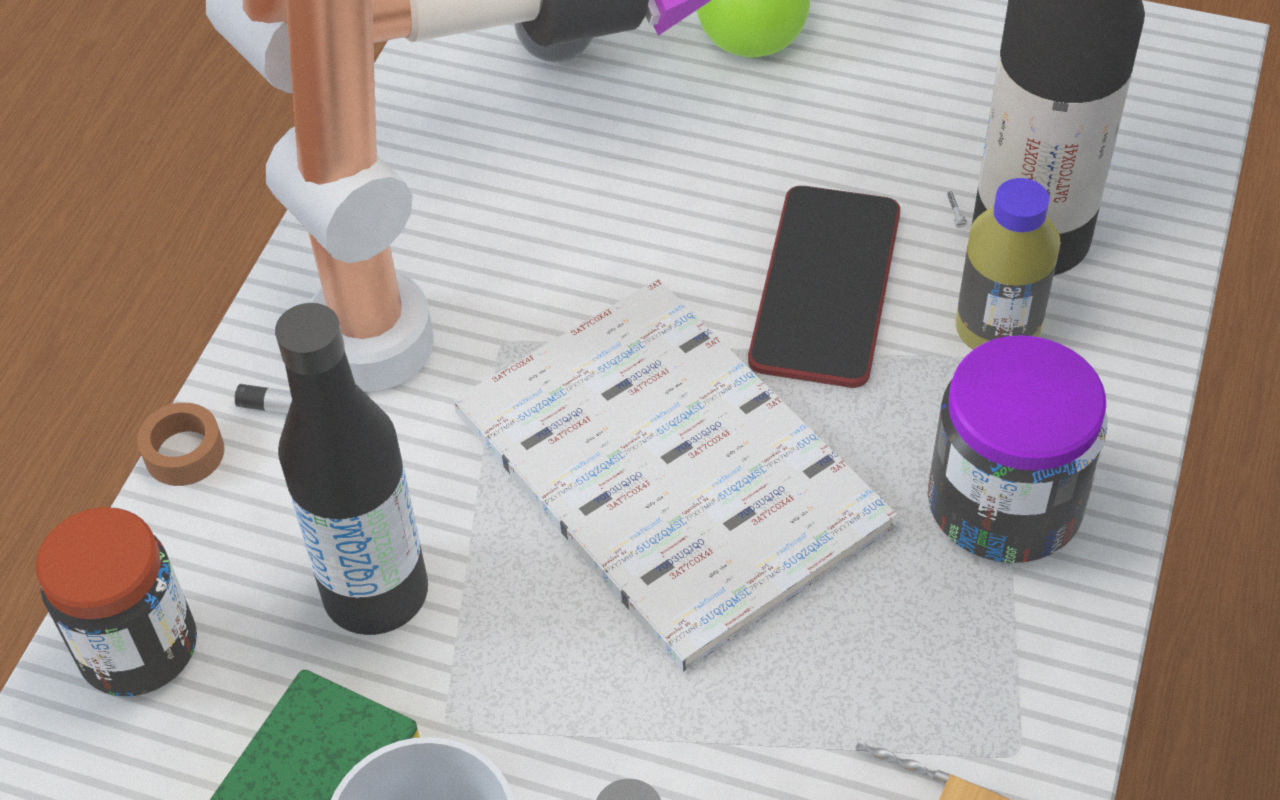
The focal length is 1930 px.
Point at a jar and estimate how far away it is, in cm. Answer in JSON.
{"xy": [116, 601], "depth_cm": 97.0}
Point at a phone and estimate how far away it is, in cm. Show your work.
Position in the image: (825, 287)
Opposite edges: (767, 274), (884, 296)
Size in the image = sqrt((884 - 767)^2 + (296 - 274)^2) = 119 px
True size: about 7.4 cm
Depth = focal length * true size / size in the image = 1930 * 7.4 / 119 = 120.0 cm
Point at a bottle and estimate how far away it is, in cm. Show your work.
Position in the image: (347, 482)
Opposite edges: (287, 484), (399, 451)
Size in the image = sqrt((399 - 287)^2 + (484 - 451)^2) = 117 px
True size: about 5.8 cm
Depth = focal length * true size / size in the image = 1930 * 5.8 / 117 = 95.7 cm
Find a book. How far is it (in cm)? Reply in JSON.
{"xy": [674, 471], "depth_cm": 110.6}
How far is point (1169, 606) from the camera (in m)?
1.85
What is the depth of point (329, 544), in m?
0.99
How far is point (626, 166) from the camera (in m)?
1.27
